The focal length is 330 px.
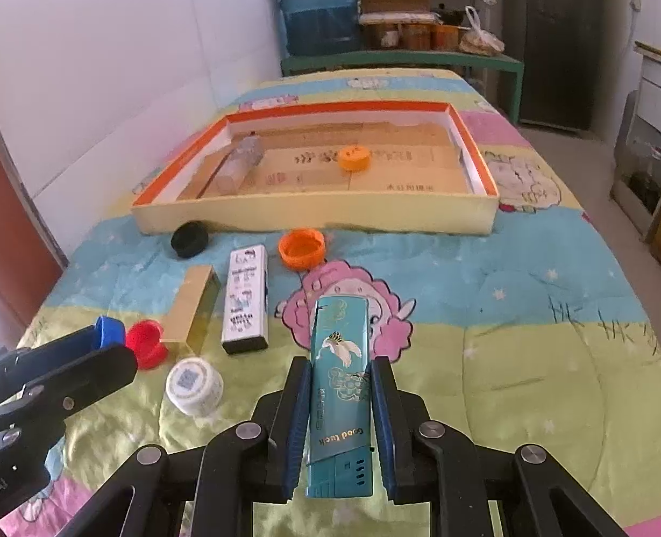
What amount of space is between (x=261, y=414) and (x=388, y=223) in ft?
0.557

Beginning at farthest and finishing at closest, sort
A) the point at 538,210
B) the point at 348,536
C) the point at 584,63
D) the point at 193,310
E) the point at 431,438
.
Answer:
1. the point at 584,63
2. the point at 538,210
3. the point at 193,310
4. the point at 348,536
5. the point at 431,438

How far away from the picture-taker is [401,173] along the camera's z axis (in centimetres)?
28.7

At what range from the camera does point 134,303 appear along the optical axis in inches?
8.33

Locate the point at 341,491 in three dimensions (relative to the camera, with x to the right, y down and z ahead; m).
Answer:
(0.003, 0.075, 0.093)

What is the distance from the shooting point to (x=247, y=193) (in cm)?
29.5

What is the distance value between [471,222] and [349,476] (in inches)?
7.18

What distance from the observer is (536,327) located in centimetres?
16.2

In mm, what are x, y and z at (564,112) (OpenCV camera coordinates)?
(1486, -1026, 1569)

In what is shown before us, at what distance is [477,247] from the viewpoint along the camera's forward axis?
21.3cm

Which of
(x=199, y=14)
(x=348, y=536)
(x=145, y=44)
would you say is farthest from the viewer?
(x=199, y=14)

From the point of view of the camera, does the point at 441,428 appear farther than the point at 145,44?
No

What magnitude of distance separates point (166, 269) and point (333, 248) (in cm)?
12.9

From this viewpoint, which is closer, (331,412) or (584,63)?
(331,412)

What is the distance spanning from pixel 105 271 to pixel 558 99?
7.625 feet

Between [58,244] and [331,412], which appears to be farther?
[58,244]

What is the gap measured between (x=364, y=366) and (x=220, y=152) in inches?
13.60

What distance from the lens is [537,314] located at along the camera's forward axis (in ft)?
0.551

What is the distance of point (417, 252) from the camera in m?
0.214

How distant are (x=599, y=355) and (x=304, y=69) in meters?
1.137

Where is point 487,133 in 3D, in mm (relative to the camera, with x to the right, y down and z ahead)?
(197, -174, 362)

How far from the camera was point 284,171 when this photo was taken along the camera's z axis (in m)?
0.313

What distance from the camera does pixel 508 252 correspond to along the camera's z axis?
20.7cm
